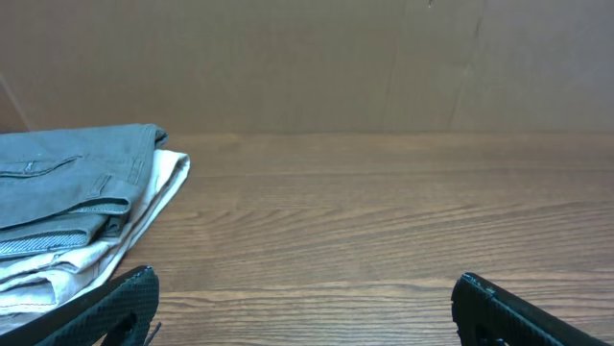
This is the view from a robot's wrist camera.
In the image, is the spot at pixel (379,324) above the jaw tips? No.
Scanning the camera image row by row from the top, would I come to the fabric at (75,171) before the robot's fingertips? Yes.
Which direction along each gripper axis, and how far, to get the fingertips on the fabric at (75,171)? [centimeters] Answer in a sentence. Shift 24.1 centimetres to the left, 6.6 centimetres down and 21.7 centimetres forward.
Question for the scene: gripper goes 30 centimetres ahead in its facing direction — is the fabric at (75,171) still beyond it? No
